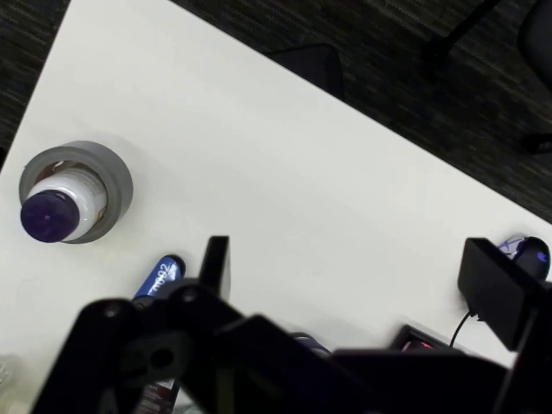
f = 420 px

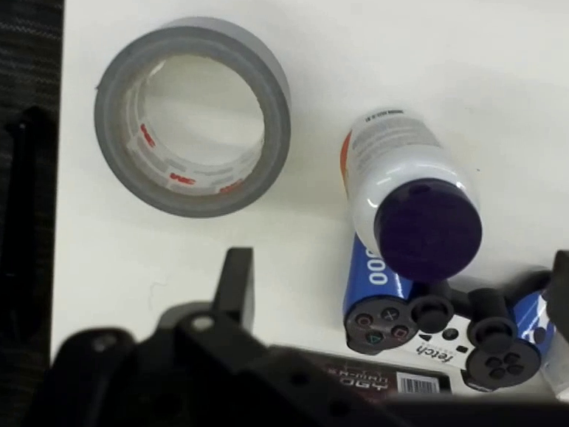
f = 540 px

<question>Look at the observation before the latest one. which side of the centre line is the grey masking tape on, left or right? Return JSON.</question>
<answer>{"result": "left"}</answer>
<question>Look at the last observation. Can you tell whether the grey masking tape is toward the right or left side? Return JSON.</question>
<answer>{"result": "left"}</answer>
